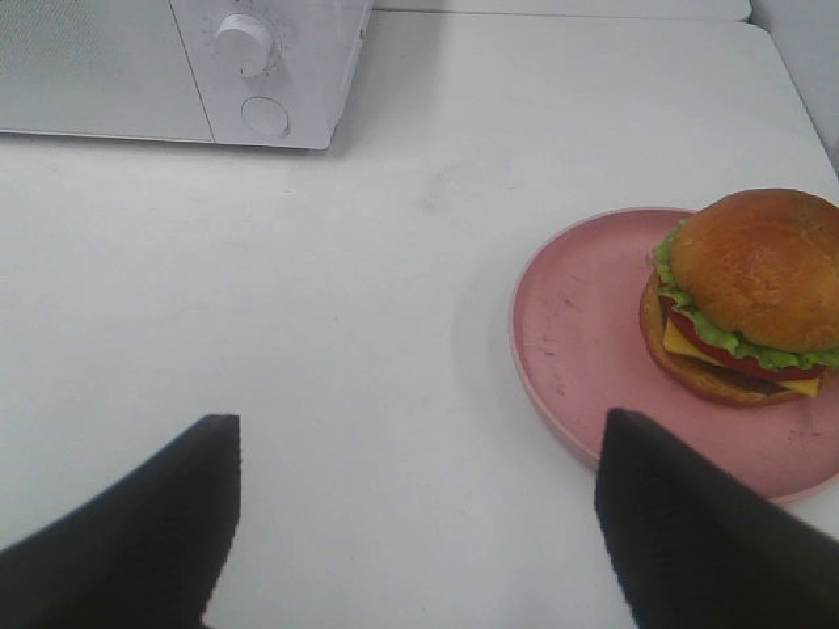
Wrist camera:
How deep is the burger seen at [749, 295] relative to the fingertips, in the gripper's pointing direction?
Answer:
The approach-axis offset between the TCP and the burger seen at [749, 295] is 7.9 in.
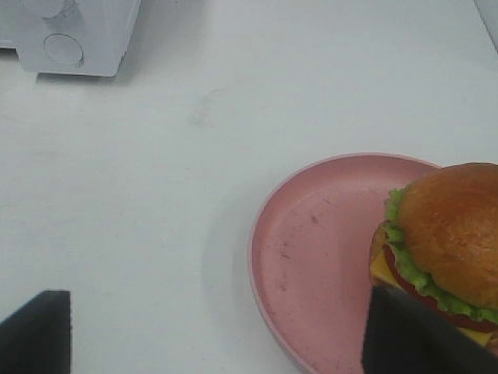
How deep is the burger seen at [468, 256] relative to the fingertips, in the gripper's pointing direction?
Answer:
The approach-axis offset between the TCP and the burger seen at [468, 256] is 6.6 in.
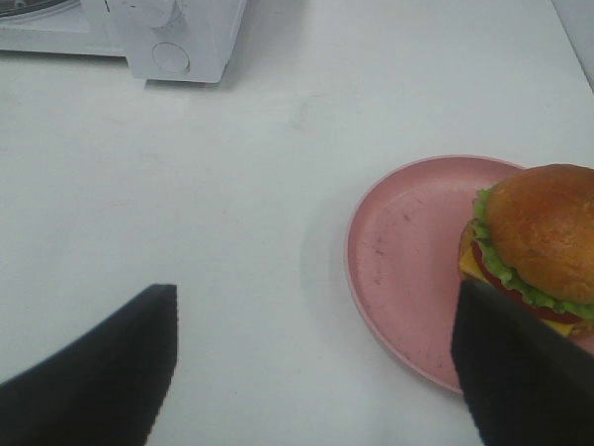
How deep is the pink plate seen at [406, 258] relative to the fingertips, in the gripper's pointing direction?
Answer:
The approach-axis offset between the TCP and the pink plate seen at [406, 258] is 9.8 in.
